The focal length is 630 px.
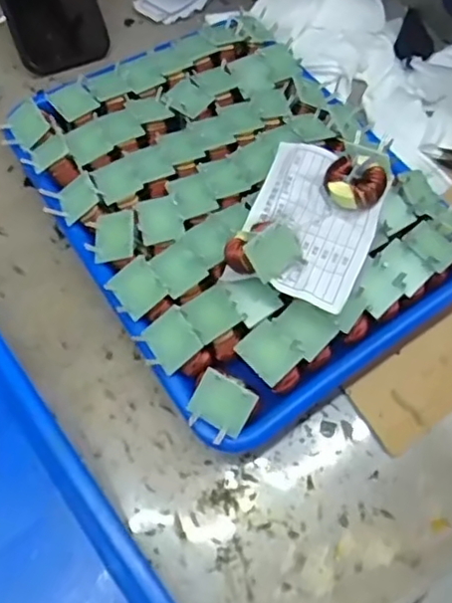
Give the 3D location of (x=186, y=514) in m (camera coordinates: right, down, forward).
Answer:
(-0.023, 0.129, 0.411)

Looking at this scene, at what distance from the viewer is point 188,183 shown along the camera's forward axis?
45.9cm

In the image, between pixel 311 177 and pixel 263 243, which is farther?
pixel 311 177

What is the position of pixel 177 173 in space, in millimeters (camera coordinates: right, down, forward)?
(-37, -97, 473)

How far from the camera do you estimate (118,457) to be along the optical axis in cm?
42.3

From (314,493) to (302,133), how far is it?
0.259m

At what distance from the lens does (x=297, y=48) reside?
574mm

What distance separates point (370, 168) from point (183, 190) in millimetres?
135

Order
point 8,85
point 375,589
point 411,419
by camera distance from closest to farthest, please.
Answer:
1. point 375,589
2. point 411,419
3. point 8,85

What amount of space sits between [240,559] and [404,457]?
4.80 inches

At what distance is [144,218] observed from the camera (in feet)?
1.466

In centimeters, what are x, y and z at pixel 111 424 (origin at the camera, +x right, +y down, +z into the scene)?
(-7.4, 7.8, 43.1)

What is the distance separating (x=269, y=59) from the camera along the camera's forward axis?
1.688 ft

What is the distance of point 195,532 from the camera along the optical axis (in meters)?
0.407

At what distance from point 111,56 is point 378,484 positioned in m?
0.455

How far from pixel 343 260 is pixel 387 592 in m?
0.200

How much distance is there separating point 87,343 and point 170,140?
164 millimetres

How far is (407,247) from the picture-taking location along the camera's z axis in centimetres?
43.7

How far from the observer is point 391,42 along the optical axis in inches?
22.86

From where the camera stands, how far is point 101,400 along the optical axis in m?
0.437

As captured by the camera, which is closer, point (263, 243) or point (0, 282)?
point (263, 243)

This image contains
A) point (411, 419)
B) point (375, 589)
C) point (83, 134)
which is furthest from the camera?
point (83, 134)
